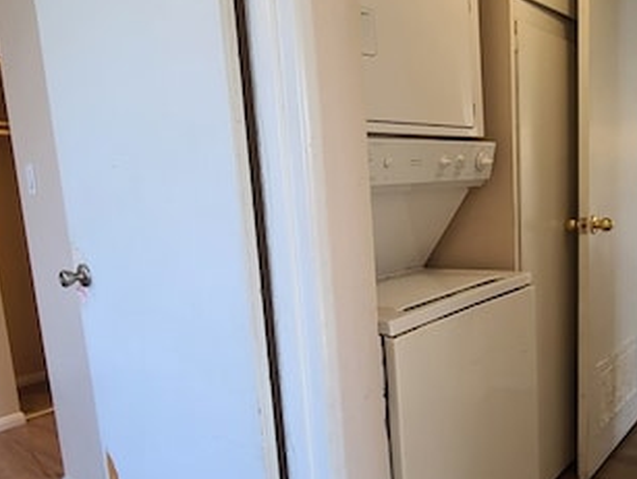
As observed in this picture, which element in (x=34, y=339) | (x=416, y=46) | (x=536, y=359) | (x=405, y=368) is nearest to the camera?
(x=405, y=368)

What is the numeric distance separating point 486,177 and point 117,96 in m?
1.06

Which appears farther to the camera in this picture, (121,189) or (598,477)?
(598,477)

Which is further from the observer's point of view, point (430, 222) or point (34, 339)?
point (34, 339)

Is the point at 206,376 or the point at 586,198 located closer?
the point at 206,376

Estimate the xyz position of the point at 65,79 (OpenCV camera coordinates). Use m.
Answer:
(-0.60, -0.38, 1.38)

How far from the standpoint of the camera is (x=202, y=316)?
1115 mm

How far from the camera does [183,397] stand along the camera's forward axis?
3.96 ft

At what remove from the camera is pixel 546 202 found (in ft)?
5.92

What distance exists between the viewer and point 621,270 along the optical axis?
201 centimetres

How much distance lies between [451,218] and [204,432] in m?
1.03

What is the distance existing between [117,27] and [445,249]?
1.16m

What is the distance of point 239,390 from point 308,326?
8.3 inches

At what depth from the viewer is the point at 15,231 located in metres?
3.49

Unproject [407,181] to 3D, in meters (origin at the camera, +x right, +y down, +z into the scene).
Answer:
(0.24, -0.15, 1.39)

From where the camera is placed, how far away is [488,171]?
5.42 ft

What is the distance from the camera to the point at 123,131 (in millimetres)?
1224

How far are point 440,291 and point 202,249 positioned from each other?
63cm

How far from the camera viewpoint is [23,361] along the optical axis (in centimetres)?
353

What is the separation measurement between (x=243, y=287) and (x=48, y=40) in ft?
2.85

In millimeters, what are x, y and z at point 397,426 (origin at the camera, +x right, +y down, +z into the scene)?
(174, 402, 1122)

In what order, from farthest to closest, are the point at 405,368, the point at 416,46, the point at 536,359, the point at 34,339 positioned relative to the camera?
the point at 34,339 → the point at 536,359 → the point at 416,46 → the point at 405,368

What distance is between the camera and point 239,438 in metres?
1.09
